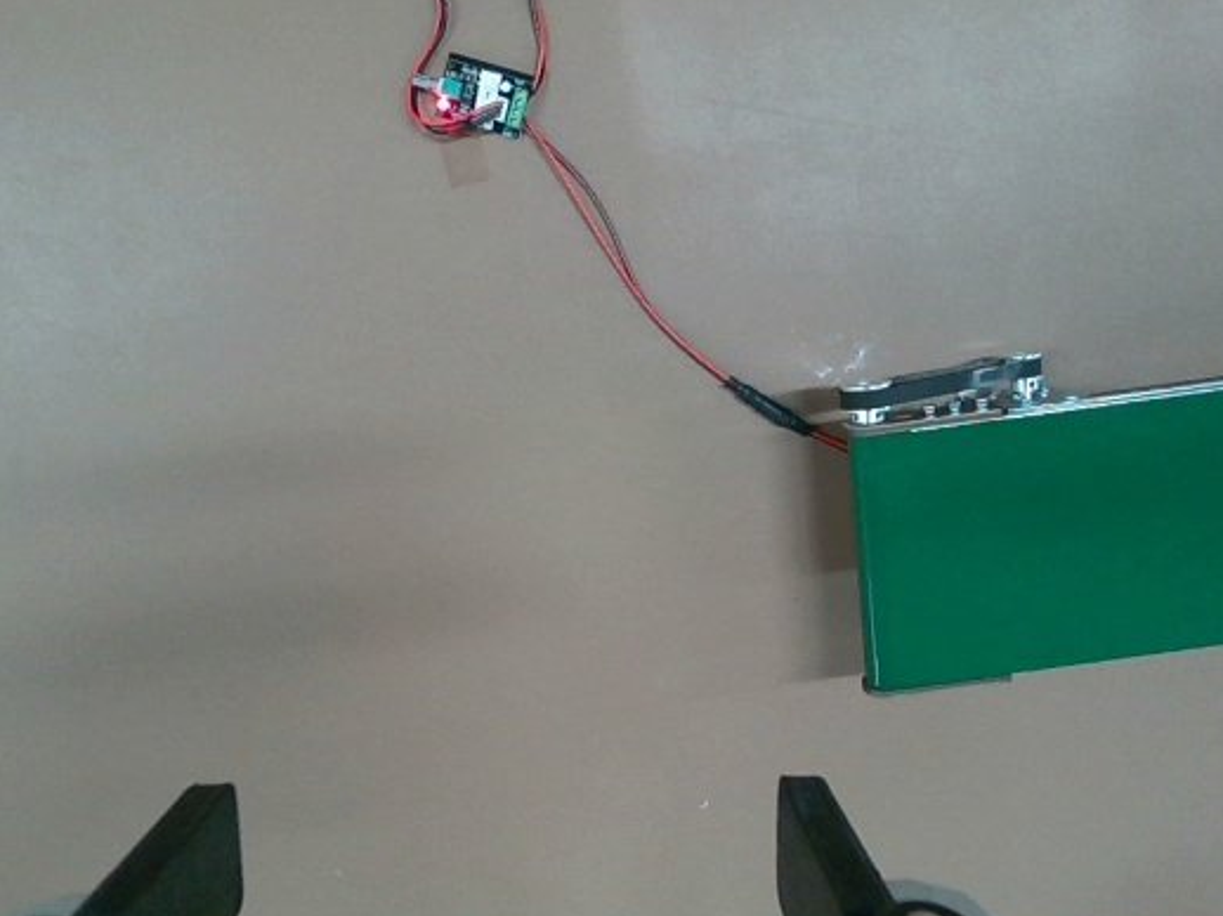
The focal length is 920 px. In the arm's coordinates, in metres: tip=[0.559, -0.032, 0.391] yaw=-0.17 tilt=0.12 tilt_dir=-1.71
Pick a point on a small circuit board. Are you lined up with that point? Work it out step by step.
Small circuit board: pixel (473, 81)
Going straight down, the gripper lands at: (552, 421)
Error right in the image ≈ -0.039 m
Error up in the image ≈ 0.193 m
Image right, in the arm's axes = (cos(yaw), sin(yaw)) = (cos(-0.17), sin(-0.17)) = (0.986, -0.169)
Image up, in the arm's axes = (-sin(yaw), cos(yaw)) = (0.169, 0.986)
Move = error right × image right + error up × image up = -0.039 × (0.986, -0.169) + 0.193 × (0.169, 0.986) = (-0.006, 0.197) m
Goal = tip + move = (0.559, -0.032) + (-0.006, 0.197) = (0.553, 0.165) m
Distance to move = √((-0.006)² + 0.197²) = 0.197 m
Lined up (within 0.02 m)? 0.197 ≥ 0.02, so no
